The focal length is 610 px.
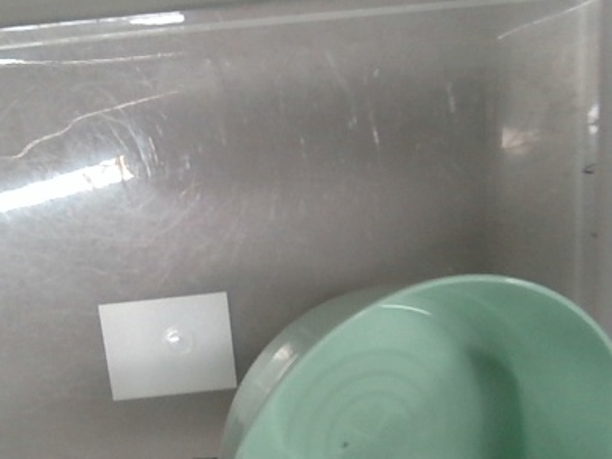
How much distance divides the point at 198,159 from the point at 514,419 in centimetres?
13.1

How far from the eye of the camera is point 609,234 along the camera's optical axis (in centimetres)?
21.7

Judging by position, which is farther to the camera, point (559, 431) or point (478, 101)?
point (478, 101)

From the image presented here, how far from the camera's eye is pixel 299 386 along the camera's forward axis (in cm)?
18.5

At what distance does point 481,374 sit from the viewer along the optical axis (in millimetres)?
191

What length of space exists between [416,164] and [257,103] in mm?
57

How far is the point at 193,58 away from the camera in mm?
197

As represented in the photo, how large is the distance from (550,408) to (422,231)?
2.76 inches

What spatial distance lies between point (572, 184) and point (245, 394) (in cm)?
13.4

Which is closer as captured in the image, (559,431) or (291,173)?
(559,431)

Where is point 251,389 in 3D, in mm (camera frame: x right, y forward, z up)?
(-15, 164, -45)

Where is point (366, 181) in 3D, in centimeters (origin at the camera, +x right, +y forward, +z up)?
(2.0, 20.9, 1.6)

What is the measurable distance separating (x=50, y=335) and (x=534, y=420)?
0.161 m

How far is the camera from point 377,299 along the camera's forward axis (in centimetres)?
16.5

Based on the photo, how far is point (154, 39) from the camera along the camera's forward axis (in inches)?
7.66

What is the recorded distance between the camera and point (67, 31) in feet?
0.625

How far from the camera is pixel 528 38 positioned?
209mm

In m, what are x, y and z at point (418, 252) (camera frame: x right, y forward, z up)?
(0.039, 0.214, -0.009)

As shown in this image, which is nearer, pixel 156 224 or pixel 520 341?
pixel 520 341

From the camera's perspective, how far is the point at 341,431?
188mm
